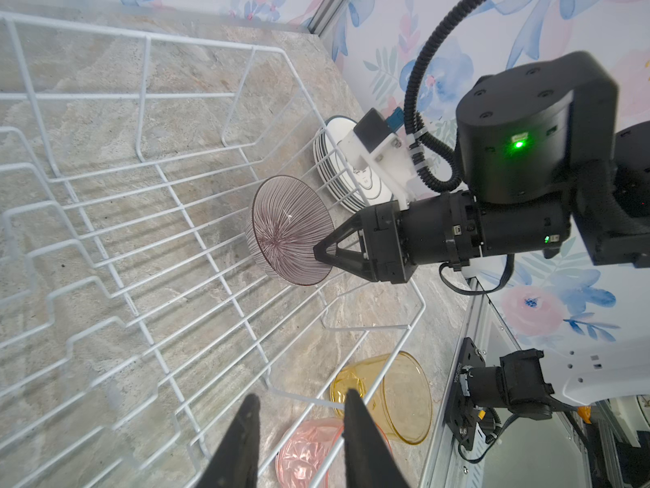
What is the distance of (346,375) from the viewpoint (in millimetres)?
341

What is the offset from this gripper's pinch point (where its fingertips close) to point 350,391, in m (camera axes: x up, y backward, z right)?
(0.005, -0.004, 0.019)

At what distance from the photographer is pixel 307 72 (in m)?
0.575

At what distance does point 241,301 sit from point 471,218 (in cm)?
23.7

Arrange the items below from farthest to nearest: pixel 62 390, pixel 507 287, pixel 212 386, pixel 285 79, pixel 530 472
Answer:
pixel 507 287 → pixel 530 472 → pixel 285 79 → pixel 212 386 → pixel 62 390

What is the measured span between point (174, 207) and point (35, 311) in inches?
5.62

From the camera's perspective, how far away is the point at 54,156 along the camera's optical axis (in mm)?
227

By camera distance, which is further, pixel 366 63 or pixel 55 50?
pixel 366 63

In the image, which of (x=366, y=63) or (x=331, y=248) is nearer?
(x=331, y=248)

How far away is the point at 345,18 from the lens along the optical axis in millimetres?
676

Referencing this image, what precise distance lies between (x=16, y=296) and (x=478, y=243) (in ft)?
1.102

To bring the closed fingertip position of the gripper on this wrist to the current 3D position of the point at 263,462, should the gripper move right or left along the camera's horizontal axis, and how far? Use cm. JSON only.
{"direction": "left", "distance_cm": 4.5}

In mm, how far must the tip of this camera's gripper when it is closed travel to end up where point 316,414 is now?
261

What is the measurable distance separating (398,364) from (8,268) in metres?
0.360

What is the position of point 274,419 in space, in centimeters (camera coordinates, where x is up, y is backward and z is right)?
(-17.4, -28.1, -5.5)

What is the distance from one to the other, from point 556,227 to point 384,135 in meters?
0.142

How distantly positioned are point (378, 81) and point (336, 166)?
367 mm

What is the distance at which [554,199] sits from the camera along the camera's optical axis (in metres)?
0.205

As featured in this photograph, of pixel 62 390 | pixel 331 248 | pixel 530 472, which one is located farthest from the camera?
pixel 530 472

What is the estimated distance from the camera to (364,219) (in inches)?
9.94

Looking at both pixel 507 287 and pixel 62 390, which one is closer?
pixel 62 390

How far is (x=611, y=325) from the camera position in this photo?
673 millimetres

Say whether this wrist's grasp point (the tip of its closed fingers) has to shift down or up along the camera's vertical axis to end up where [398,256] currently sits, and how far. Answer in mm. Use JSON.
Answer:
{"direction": "up", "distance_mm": 43}

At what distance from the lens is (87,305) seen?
20.8 centimetres

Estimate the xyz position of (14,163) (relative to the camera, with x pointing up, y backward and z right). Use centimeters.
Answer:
(6.5, -20.6, -26.4)

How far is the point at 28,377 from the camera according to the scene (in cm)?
15.9

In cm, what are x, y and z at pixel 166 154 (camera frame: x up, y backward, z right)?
(9.7, -30.1, -18.6)
